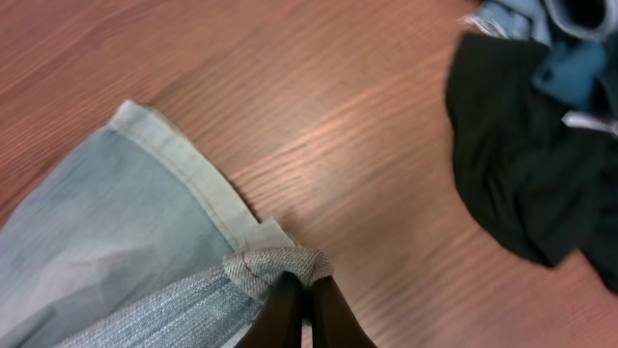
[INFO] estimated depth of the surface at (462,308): 29 cm
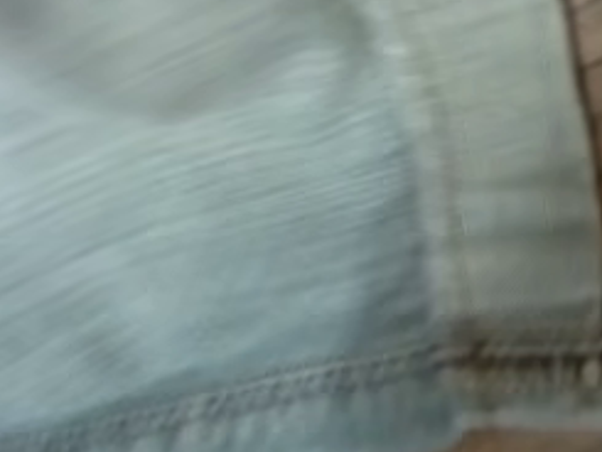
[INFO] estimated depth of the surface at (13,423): 22 cm
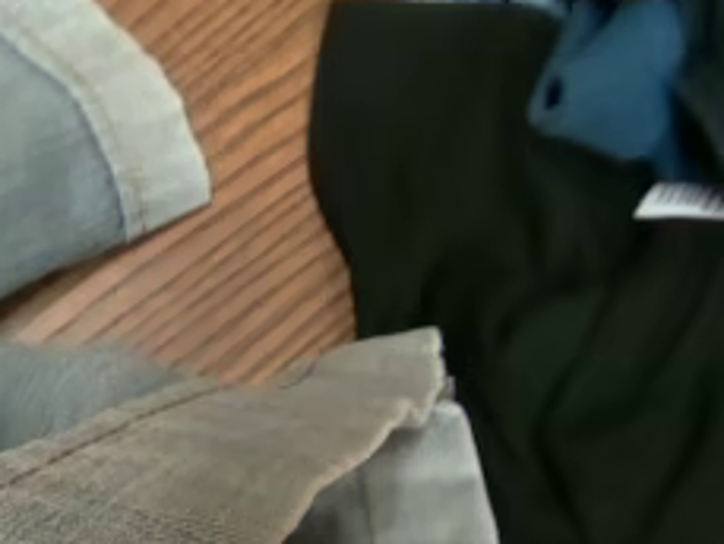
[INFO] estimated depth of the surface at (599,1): 34 cm
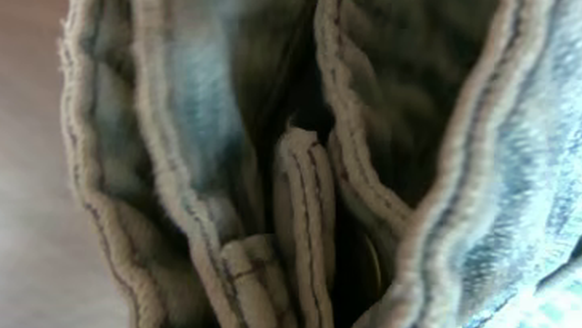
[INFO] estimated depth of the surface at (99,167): 10 cm
